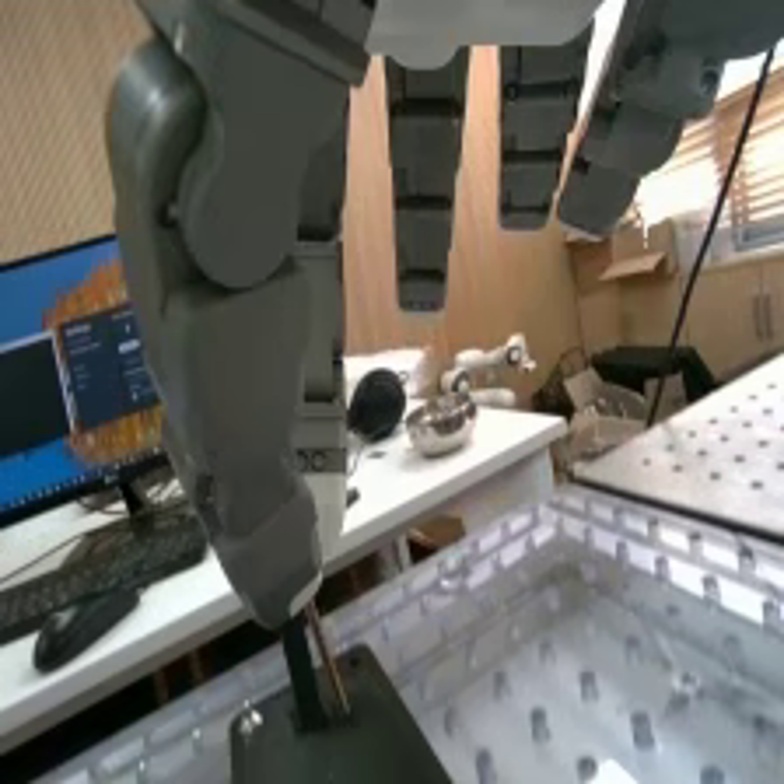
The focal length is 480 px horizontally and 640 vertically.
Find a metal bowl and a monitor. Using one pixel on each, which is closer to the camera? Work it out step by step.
Metal bowl: pixel (442, 425), depth ≈ 73.0 cm
Monitor: pixel (78, 411), depth ≈ 81.9 cm
Depths: 73.0 < 81.9
Closer to the camera: metal bowl
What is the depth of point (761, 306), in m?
2.324
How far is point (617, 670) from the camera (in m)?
0.190
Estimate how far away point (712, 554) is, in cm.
23.3
